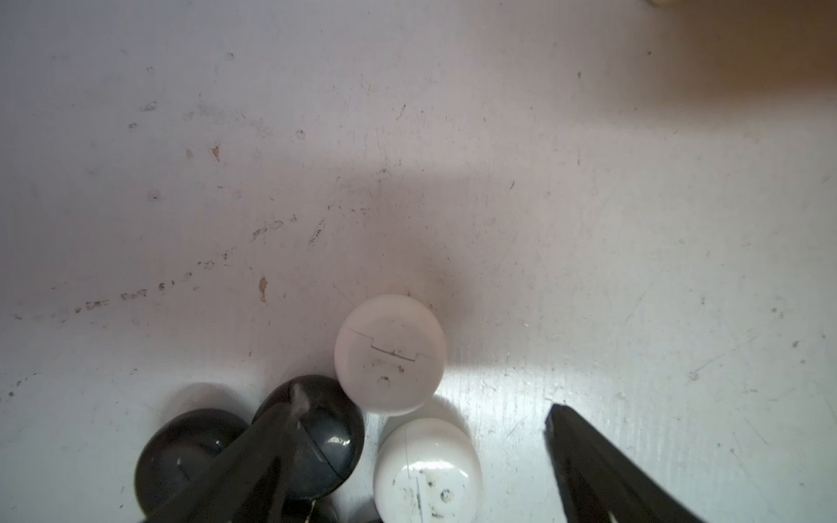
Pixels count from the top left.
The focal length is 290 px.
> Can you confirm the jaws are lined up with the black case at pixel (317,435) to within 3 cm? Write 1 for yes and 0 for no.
0
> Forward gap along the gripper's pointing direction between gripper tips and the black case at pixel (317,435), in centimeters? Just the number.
1.6
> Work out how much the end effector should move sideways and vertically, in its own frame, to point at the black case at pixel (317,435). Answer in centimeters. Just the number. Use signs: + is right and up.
-4.4, -3.1
